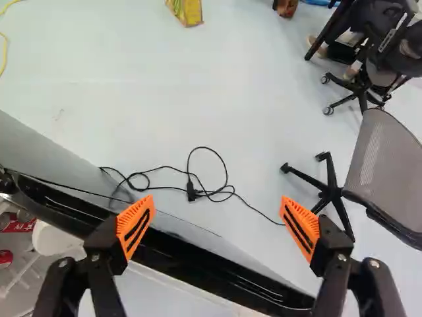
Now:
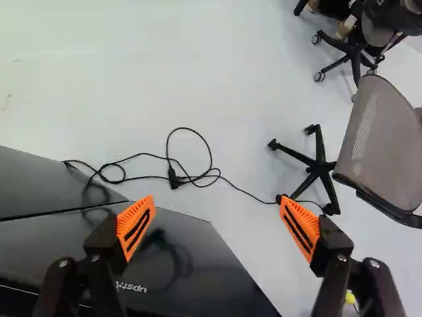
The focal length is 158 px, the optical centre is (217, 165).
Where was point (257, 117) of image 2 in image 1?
[270, 143]
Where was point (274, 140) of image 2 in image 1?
[286, 163]
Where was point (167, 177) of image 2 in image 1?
[185, 189]
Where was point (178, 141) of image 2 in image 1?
[198, 158]
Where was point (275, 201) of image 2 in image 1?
hidden
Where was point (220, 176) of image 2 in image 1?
[234, 193]
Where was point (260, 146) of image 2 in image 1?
[273, 169]
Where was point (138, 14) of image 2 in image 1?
[175, 56]
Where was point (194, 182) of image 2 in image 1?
[210, 197]
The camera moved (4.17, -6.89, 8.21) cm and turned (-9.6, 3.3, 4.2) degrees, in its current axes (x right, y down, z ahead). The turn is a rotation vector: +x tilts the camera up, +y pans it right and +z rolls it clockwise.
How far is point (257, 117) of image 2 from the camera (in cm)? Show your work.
Same point in image 1: (270, 143)
Lens distortion: small
Without the rotation = (270, 143) rotated by (9.6, -3.3, -4.2) degrees = (259, 112)
Disparity in y = 112 - 117 = -5 px, too small to triangulate
Depth ≈ 113.6 cm
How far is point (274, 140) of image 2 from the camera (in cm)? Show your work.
Same point in image 1: (286, 163)
Lens distortion: small
Without the rotation = (286, 163) rotated by (9.6, -3.3, -4.2) degrees = (275, 132)
Disparity in y = 132 - 140 = -8 px, too small to triangulate
Depth ≈ 107.5 cm
